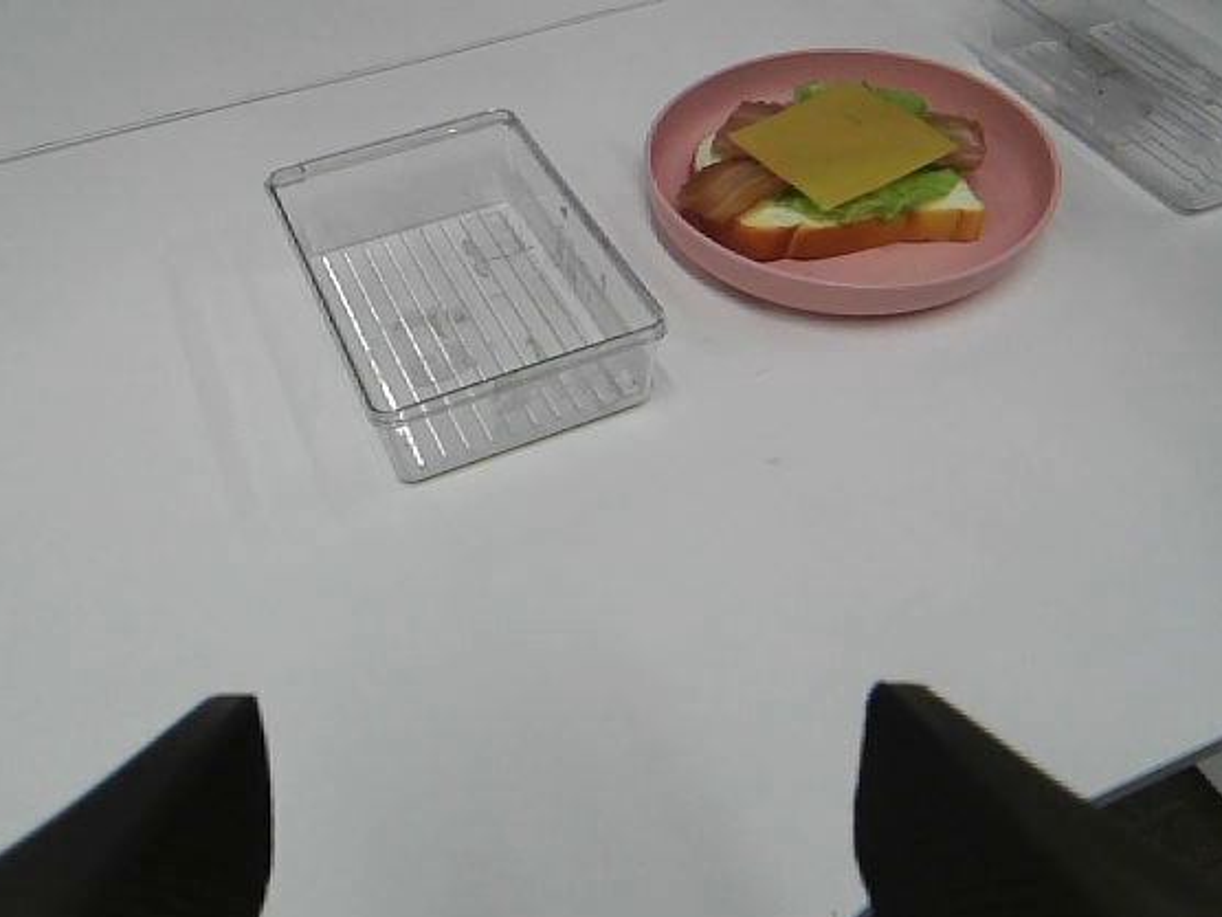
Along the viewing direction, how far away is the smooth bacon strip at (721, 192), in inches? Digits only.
21.7
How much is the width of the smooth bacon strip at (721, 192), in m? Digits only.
0.046
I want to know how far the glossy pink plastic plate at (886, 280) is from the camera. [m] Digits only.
0.539
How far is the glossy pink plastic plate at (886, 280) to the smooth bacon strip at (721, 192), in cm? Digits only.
9.3
